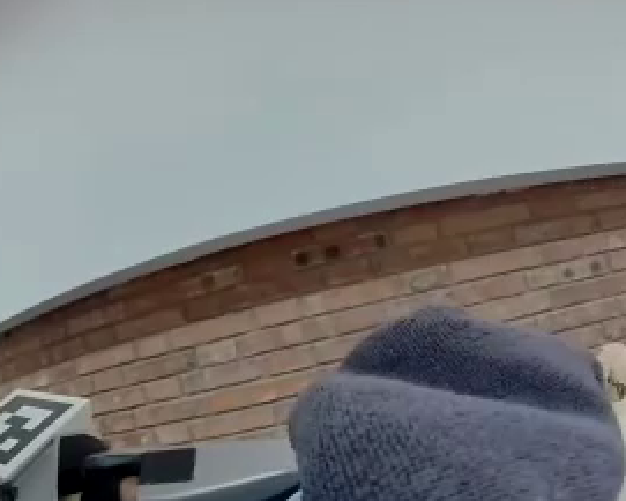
1. Need depth of the surface at 414,298 from the camera. (Unit: m) Number only.
0.814
2. How far away from the viewer does the surface at 225,199 sit in m? Number only.
0.800
3. Where along the depth axis is the surface at 541,488, counting from the camera in m? Number only.
0.047
4. How far is the surface at 112,326 from me, looking through this camera in m? Number only.
0.993
